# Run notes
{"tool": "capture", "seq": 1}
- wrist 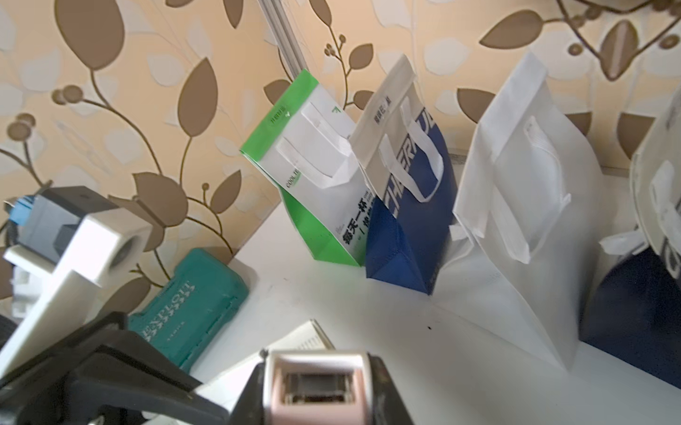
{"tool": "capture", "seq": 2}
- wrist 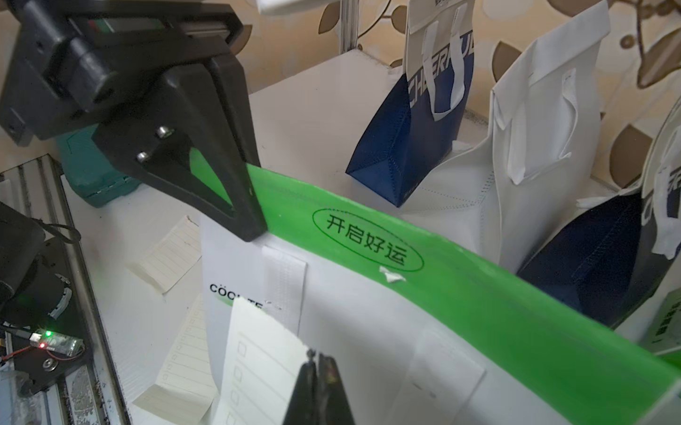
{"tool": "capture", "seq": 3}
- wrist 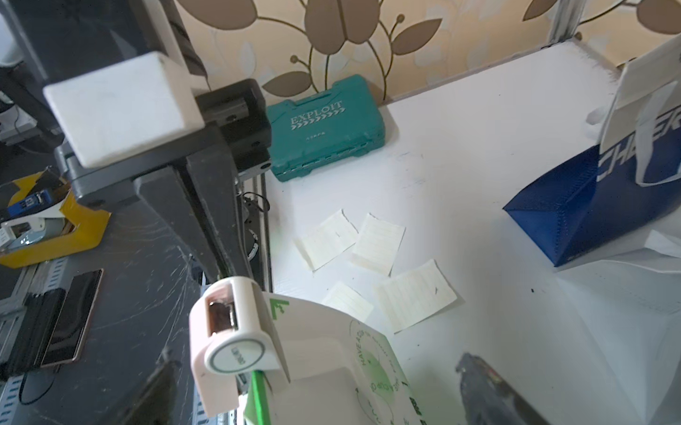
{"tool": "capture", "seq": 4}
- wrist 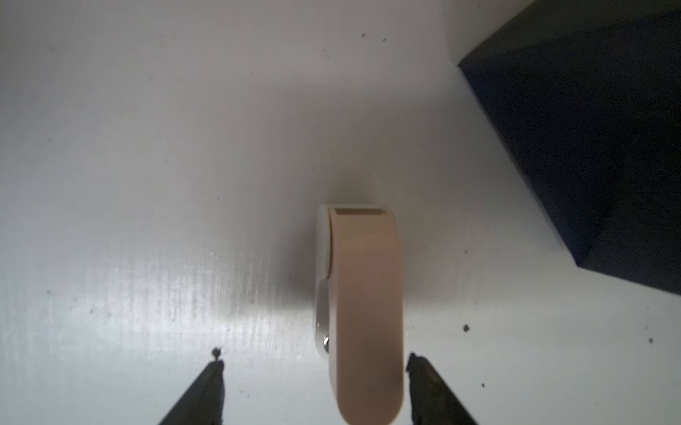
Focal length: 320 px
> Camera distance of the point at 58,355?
12.0 cm.
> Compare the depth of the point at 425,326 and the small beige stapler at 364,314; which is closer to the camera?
The small beige stapler at 364,314.
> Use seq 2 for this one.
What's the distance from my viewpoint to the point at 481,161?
33.4 cm.
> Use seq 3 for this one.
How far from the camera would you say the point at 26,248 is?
63.5 cm.
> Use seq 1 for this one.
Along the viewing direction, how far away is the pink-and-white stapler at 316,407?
7.1 cm.
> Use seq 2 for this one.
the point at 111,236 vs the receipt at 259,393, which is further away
The point at 111,236.
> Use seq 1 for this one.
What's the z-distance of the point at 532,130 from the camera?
36.8 cm.
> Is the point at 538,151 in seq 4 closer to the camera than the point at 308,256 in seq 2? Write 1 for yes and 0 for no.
1
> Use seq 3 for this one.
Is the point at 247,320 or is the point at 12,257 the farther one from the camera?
The point at 12,257.
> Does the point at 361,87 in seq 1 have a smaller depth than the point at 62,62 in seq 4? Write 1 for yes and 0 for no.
0
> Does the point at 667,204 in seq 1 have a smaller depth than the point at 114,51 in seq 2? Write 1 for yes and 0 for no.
0
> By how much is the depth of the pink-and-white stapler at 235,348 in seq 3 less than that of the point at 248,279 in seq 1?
52.2 cm.
